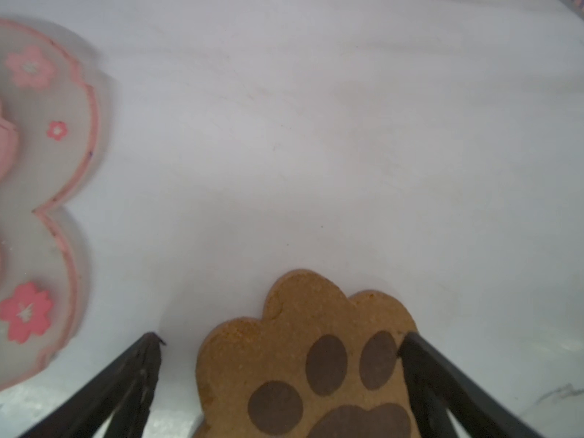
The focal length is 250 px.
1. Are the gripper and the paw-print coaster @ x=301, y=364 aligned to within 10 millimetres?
no
